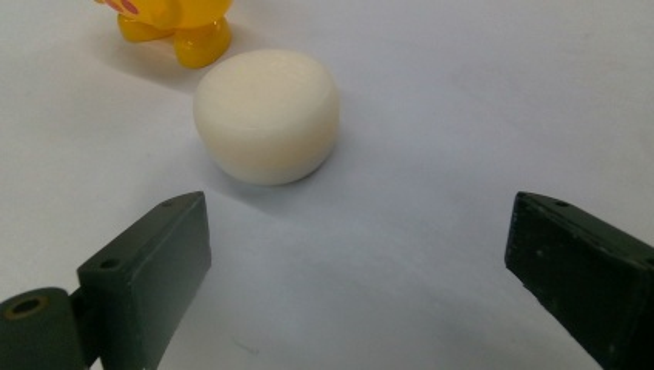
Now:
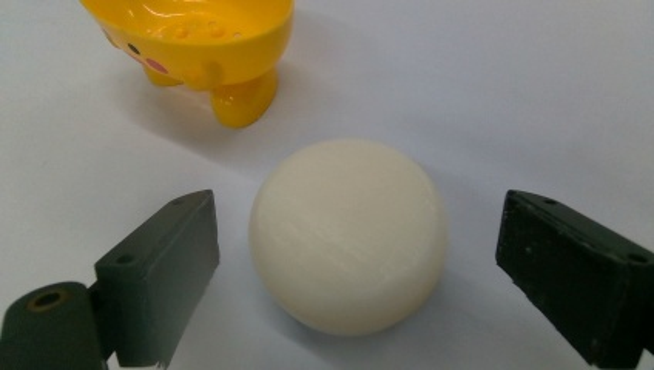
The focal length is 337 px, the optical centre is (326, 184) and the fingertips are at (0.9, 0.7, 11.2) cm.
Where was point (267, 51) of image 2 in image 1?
out of view
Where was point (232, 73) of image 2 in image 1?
[189, 12]
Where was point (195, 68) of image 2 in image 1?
[160, 5]
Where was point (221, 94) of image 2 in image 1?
[181, 38]
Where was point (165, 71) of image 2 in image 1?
[136, 10]
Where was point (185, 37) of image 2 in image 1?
out of view
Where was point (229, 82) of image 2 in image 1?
[187, 25]
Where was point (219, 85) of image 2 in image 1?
[180, 28]
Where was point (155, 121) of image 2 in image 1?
[126, 64]
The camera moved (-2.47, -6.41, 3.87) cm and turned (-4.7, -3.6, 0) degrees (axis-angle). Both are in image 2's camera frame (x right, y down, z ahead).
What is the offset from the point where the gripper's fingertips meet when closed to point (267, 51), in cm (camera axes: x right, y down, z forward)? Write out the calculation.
Same point in image 1: out of view, so can't triangulate
Estimated depth ≈ 14.2 cm
Right of the camera = (x - centre x) * depth / focal length = (267 - 326) * 14.2 / 337 = -2.5 cm
Down from the camera = (y - centre y) * depth / focal length = (51 - 184) * 14.2 / 337 = -5.6 cm
From the fingertips = (right, down, depth) - fingertips = (-2.5, -5.6, 14.2) - (0.9, 0.7, 11.2) = (-3.4, -6.3, 3.0) cm
If I closed now, would that point be between the fingertips? no
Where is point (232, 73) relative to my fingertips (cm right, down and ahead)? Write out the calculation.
Same point in image 1: (189, 12)
Lens distortion: small
Corrected for the turn = (189, 12) rotated by (4.7, 3.6, 0) degrees = (207, -20)
Disparity in y = -20 - 73 = -93 px
Pixels from centre = -20 - 184 = -204 px
Depth = (focal length * move down - pixels from centre * move ahead) / disparity = (337 * (-6.41) - (-204) * 3.87) / (-93) = (-2160.17 - (-789.48)) / (-93) = -1370.69 / (-93) = 14.7 cm
Right of the camera = (x - centre x) * depth / focal length = (232 - 326) * 14.7 / 337 = -4.1 cm
Down from the camera = (y - centre y) * depth / focal length = (73 - 184) * 14.7 / 337 = -4.8 cm
From the fingertips = (right, down, depth) - fingertips = (-4.1, -4.8, 14.7) - (0.9, 0.7, 11.2) = (-5.0, -5.5, 3.5) cm
If I closed now, would that point be between the fingertips? no
